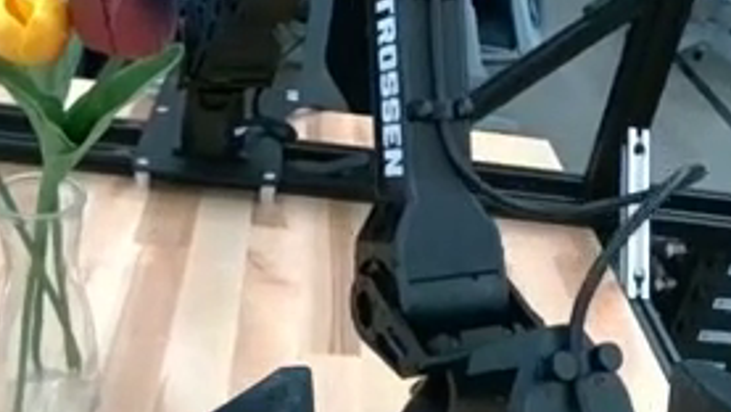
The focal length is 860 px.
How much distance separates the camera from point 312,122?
2.946ft

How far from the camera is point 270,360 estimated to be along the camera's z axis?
0.582m

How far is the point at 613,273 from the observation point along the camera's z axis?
2.455 feet

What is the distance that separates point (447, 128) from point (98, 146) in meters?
0.449

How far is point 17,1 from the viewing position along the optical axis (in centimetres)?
29.5

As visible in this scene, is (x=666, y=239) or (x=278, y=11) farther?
(x=666, y=239)

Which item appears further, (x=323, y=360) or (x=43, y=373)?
(x=323, y=360)

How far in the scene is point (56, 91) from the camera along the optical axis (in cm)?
35.3

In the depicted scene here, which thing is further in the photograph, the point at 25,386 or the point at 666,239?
the point at 666,239

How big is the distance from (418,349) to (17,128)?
1.744 ft

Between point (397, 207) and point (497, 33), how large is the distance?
1975mm

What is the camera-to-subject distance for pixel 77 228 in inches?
18.37

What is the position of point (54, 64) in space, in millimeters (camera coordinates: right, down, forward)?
(-116, -52, 331)

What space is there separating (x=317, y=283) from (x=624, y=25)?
334 millimetres

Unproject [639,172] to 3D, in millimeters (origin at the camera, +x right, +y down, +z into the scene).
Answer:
(246, -29, 752)

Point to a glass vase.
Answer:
(48, 310)

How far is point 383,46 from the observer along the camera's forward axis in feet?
1.401

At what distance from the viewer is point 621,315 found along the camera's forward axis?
2.261 feet
